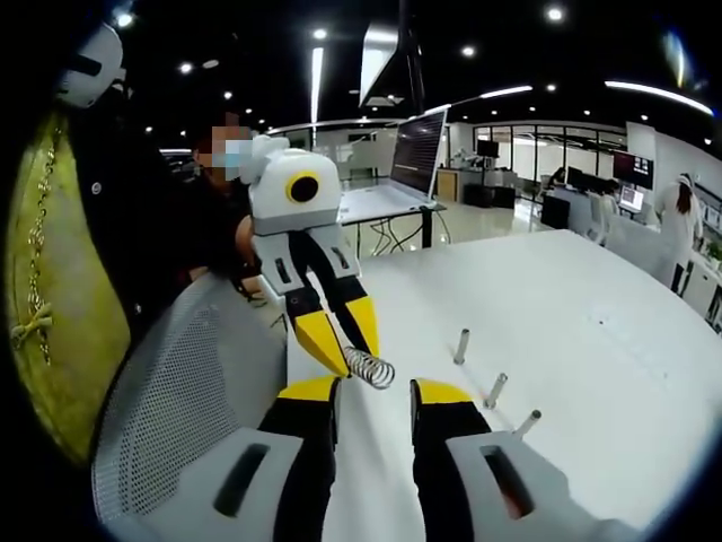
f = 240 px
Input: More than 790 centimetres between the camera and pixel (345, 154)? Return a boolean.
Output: false
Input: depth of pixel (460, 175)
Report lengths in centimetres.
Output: around 440.0 centimetres
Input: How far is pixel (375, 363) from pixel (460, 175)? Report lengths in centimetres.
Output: around 511.6 centimetres
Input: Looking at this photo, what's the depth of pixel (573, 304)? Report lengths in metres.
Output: around 0.388 metres
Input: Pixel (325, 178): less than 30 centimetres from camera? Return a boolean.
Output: true
